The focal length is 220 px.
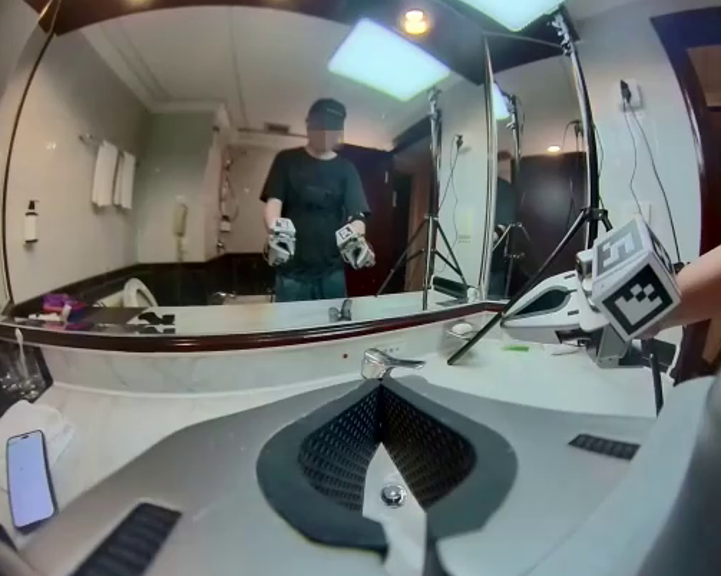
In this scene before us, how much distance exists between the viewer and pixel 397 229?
6.904ft

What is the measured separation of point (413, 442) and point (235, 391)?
0.457 meters

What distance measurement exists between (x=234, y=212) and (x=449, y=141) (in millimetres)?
1977

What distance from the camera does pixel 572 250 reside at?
601 mm

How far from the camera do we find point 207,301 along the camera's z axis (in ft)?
5.295

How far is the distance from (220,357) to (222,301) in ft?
6.201

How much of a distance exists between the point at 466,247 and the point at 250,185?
2042 mm

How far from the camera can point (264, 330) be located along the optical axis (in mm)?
414

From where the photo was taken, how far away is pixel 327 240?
1.074 meters

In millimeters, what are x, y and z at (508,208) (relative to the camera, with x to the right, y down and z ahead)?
(649, -346, 786)

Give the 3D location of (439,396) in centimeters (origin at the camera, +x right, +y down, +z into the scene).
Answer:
(3.3, 4.8, 8.6)

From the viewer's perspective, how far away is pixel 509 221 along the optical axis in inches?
31.25

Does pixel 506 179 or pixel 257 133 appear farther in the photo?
pixel 257 133

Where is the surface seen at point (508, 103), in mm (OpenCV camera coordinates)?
(663, -839, 649)

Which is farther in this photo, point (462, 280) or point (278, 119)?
point (278, 119)

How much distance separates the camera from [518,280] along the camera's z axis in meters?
0.806

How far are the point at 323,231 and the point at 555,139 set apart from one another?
3.790 feet

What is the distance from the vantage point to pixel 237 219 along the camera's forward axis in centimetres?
194.5

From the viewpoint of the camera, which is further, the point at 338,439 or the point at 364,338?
the point at 364,338

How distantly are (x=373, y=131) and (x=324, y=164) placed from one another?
3.938 feet

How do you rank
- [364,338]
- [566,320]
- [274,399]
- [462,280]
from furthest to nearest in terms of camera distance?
[462,280]
[364,338]
[274,399]
[566,320]

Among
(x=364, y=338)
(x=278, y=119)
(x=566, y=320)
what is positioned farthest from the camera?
(x=278, y=119)

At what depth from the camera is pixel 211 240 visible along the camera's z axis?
1.643 meters
